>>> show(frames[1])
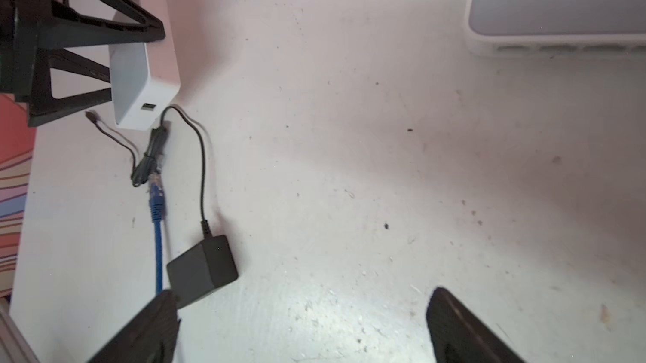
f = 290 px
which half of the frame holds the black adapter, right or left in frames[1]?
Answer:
left
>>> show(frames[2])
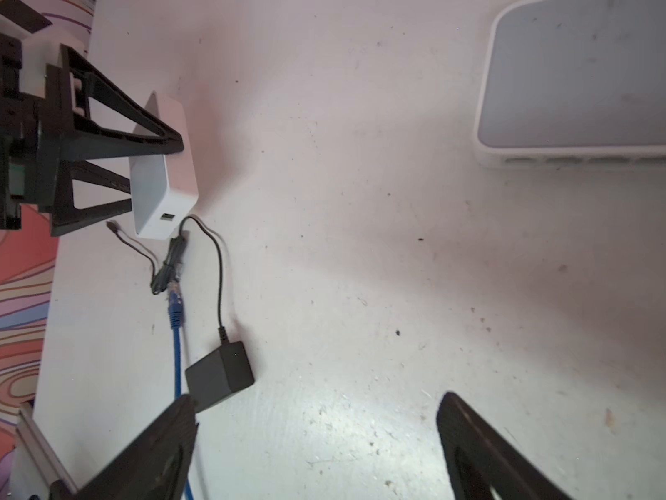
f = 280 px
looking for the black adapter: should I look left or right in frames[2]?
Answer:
left
